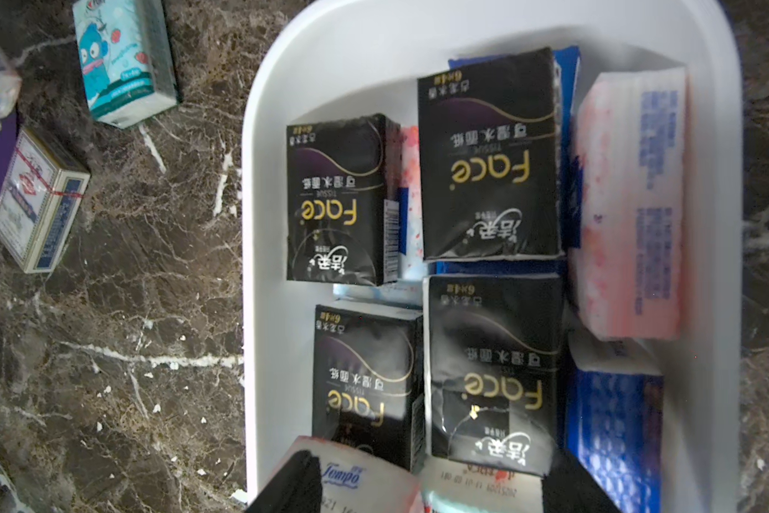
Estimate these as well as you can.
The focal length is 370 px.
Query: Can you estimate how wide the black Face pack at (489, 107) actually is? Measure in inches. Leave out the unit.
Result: 1.9
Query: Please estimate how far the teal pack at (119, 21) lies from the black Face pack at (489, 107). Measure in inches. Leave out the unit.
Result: 9.9
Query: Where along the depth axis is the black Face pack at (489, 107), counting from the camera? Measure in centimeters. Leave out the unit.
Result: 12.3
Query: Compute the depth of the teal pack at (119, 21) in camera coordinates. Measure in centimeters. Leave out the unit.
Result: 23.0
